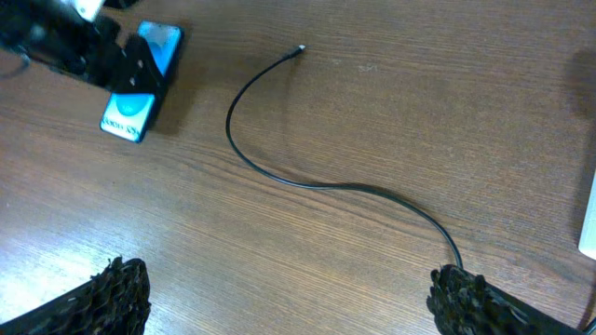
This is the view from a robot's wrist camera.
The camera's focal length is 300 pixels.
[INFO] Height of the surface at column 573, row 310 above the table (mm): 0
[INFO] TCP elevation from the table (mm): 234
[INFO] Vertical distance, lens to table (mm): 330
